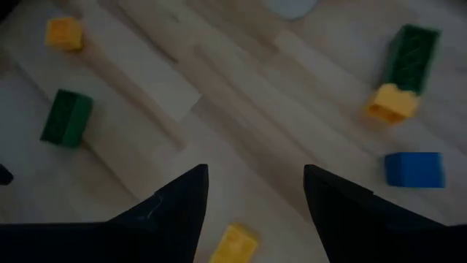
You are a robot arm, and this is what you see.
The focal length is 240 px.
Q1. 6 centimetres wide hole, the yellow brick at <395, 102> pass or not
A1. yes

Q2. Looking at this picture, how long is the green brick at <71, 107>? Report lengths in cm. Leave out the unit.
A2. 6

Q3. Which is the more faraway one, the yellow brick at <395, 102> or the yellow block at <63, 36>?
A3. yellow block

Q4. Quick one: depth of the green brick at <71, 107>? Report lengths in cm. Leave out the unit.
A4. 27

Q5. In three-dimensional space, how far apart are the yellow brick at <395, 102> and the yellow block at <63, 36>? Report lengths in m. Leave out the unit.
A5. 0.37

